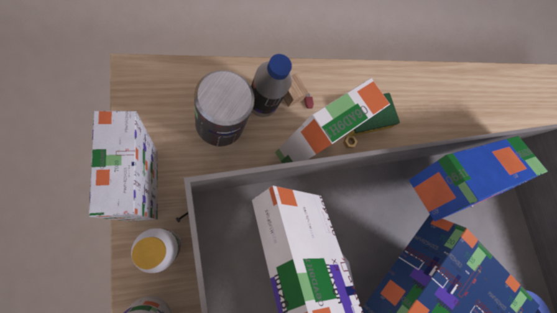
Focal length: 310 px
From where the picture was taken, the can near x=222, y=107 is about 38.3 cm away.
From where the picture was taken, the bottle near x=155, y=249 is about 30.5 cm away.
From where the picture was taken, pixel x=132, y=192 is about 28.5 cm away.
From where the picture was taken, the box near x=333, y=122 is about 34.0 cm away.
